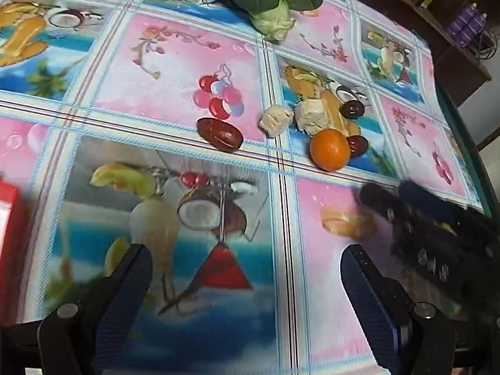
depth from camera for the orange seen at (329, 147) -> The orange seen at (329, 147) appears at a camera distance of 0.203 metres.
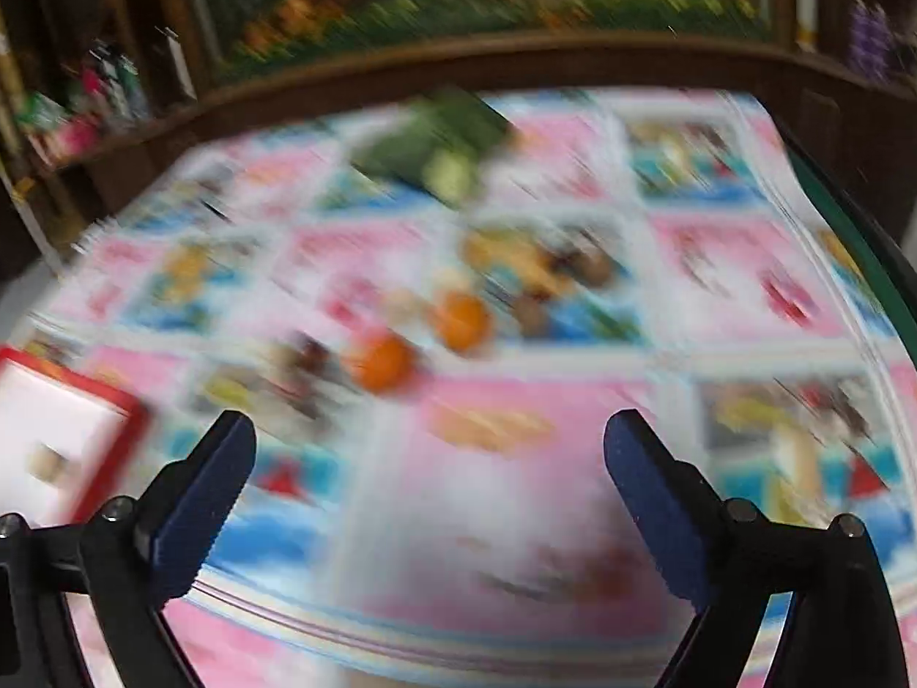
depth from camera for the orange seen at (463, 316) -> The orange seen at (463, 316) appears at a camera distance of 0.216 metres.
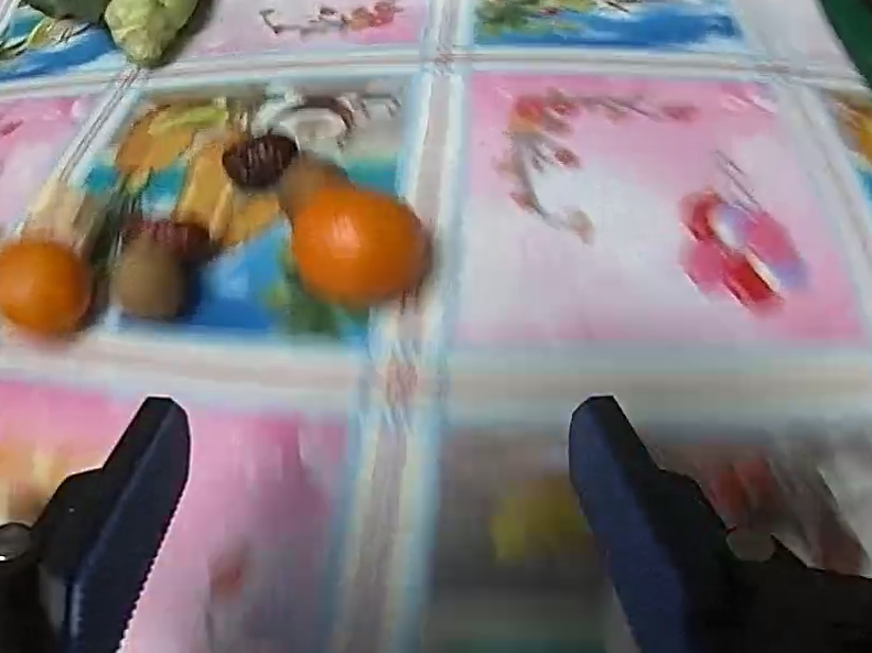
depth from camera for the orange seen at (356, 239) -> The orange seen at (356, 239) appears at a camera distance of 0.164 metres.
